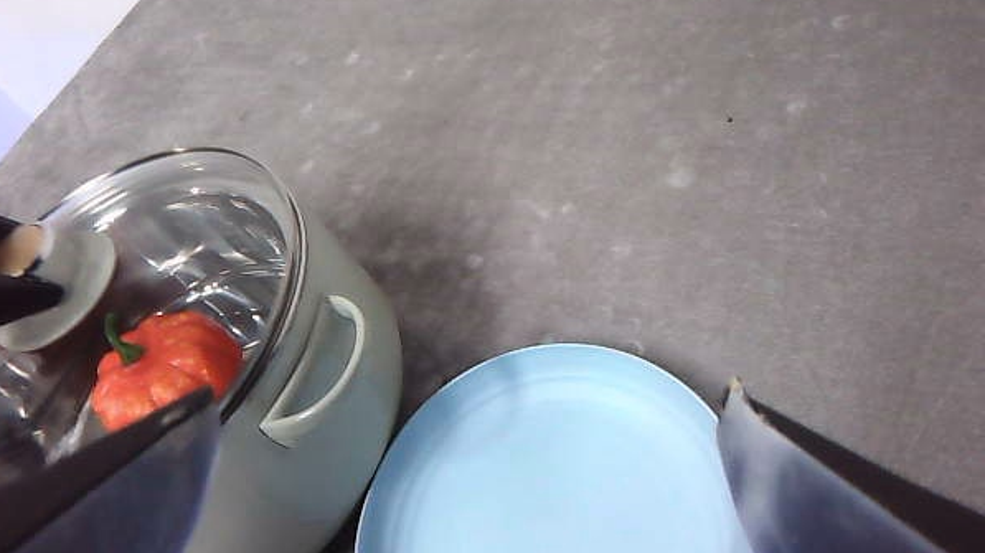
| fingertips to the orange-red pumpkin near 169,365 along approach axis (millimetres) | 240 |
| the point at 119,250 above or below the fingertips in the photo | above |
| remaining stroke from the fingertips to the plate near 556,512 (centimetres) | 19.6 |
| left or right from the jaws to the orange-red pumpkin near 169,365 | left |
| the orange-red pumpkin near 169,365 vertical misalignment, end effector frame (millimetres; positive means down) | +124 |
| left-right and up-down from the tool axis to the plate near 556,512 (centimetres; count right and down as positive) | +4.5, +18.6 |
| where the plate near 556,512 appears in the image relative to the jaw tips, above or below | below |
